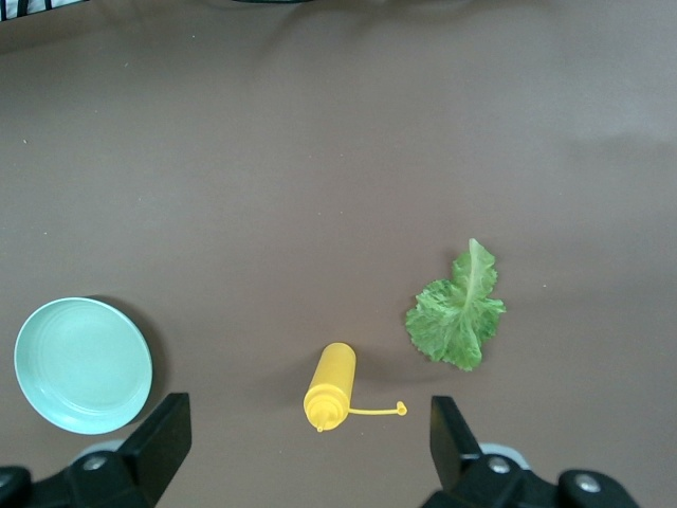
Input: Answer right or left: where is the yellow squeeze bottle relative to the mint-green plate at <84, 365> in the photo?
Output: Right
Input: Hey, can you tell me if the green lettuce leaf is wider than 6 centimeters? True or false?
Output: True
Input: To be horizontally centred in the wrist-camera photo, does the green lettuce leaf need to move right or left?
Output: Left
